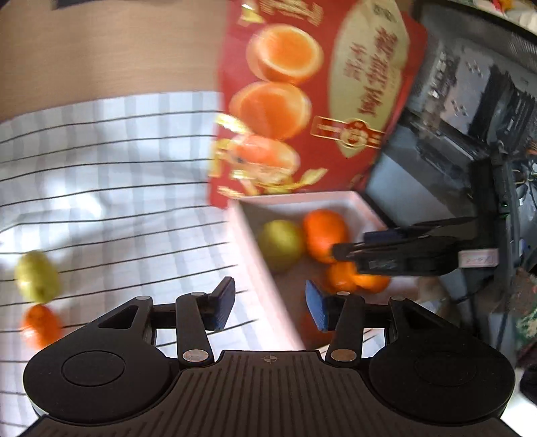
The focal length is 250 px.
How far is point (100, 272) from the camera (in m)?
0.25
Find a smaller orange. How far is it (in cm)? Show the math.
Location: (340, 273)
Endpoints: (326, 276), (352, 276)
Apparent span = 352 − 326 = 26 px
Actual span ≈ 3.1 cm
Depth = focal length × actual span ÷ apparent span = 250 × 3.1 ÷ 26 = 29.8 cm
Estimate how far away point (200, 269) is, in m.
0.29
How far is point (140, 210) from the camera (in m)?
0.31
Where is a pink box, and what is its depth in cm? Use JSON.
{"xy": [273, 294], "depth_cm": 21.1}
